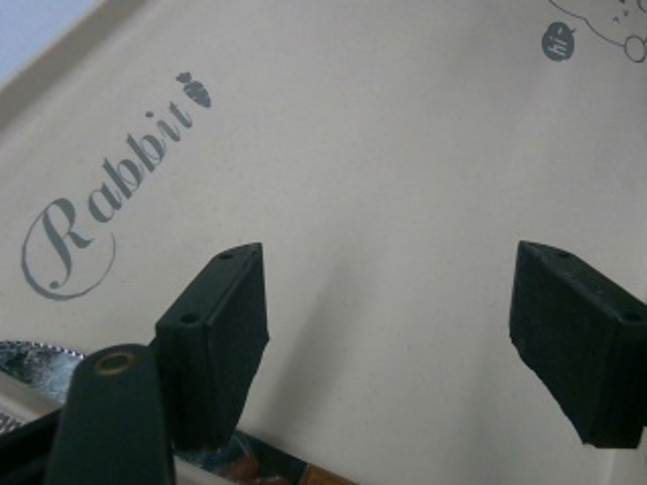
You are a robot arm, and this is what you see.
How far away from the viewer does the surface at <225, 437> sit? 2.9 inches
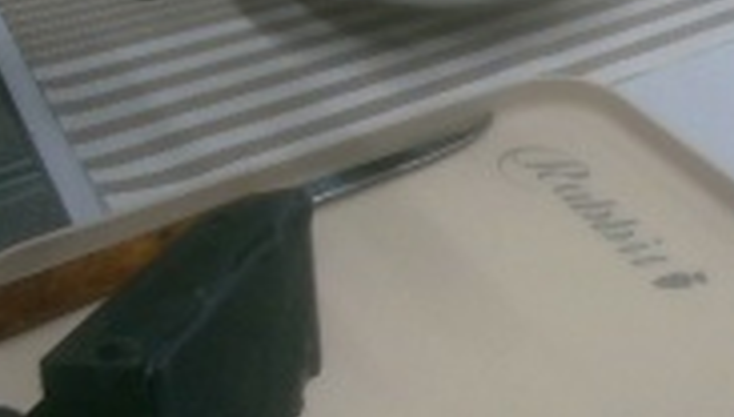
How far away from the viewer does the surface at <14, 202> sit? 58.7 inches
